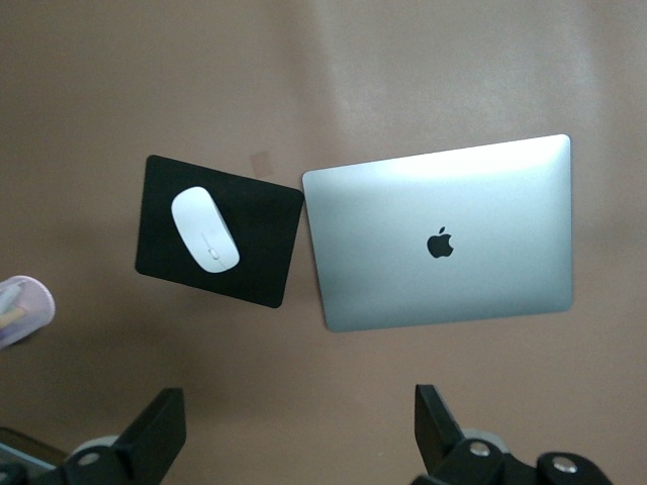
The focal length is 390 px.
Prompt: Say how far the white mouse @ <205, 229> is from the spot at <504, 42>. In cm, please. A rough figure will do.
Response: Approx. 40 cm

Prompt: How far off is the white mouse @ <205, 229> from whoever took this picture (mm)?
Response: Approx. 483 mm

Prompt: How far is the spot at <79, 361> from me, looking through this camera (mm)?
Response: Approx. 582 mm

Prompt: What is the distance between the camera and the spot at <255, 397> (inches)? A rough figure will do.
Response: Approx. 22 in

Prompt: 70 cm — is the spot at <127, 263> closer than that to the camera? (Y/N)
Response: Y

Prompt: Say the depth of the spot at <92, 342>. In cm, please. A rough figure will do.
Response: Approx. 57 cm

